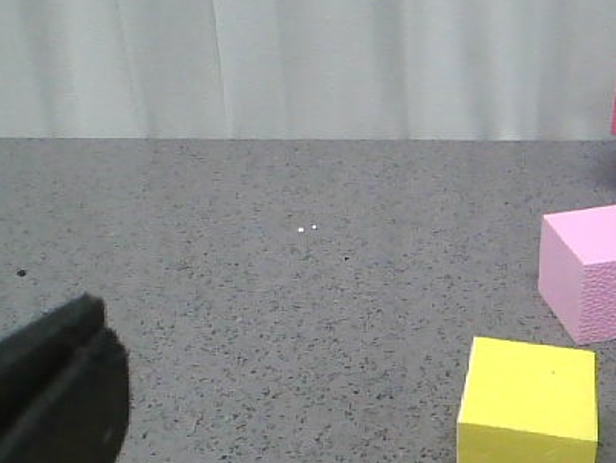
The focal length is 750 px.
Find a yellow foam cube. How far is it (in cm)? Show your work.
Location: (527, 414)
Opposite edges: (456, 428), (596, 446)
Size in the image = √((596 − 456)² + (446 − 428)²) = 141 px
True size ≈ 5.9 cm
Distance from the camera = focal length × true size / size in the image = 750 × 5.9 / 141 = 31.4 cm
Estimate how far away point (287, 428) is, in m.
0.408
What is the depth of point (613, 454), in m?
0.389
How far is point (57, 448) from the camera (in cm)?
7.9
